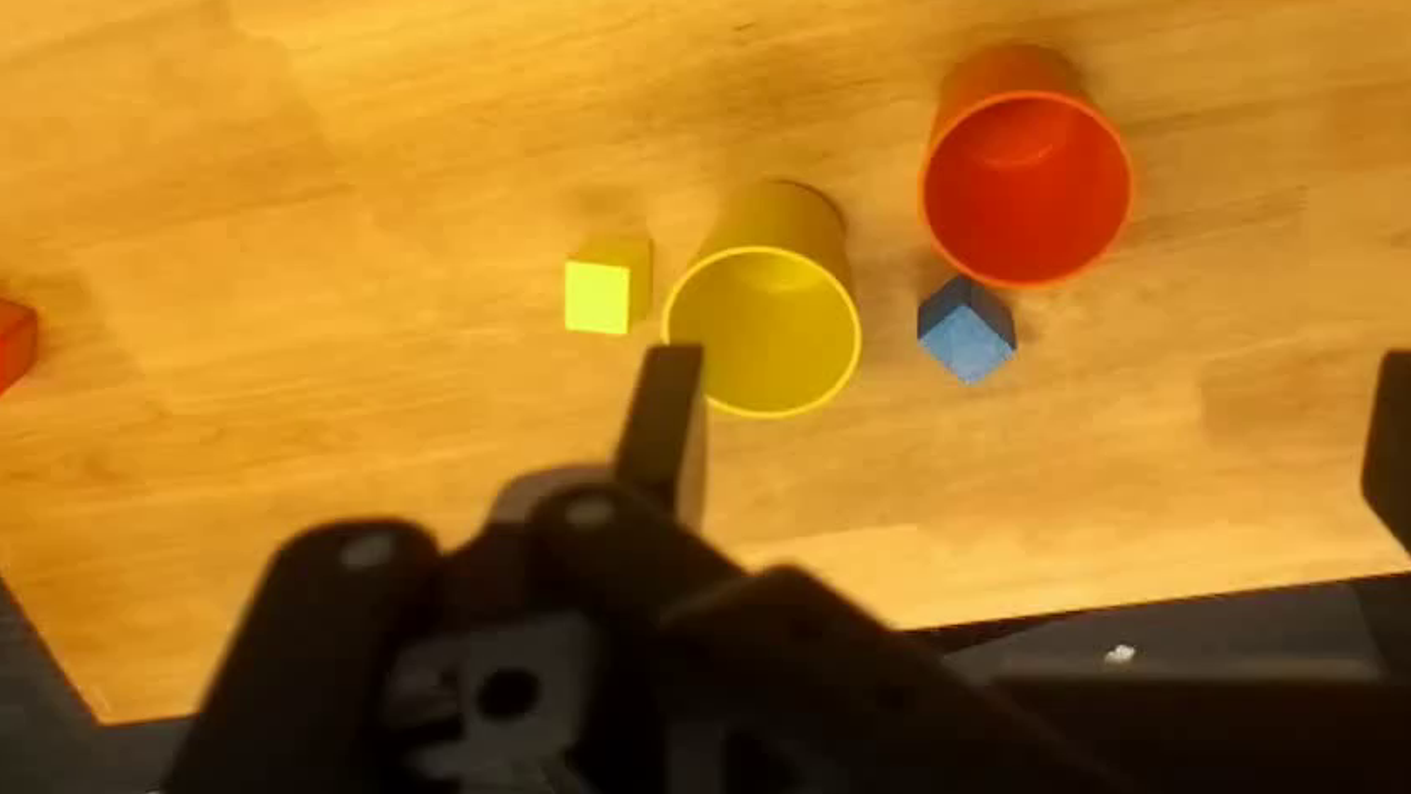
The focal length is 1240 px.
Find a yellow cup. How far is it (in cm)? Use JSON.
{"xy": [770, 332], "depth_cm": 53.4}
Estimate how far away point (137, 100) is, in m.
0.547
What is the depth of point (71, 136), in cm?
55.8
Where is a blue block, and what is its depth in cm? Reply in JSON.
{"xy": [968, 329], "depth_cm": 53.4}
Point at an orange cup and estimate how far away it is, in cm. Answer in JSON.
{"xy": [1029, 190], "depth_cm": 50.6}
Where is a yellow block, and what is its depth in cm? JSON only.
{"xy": [606, 286], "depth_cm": 53.6}
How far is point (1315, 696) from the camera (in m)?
0.094
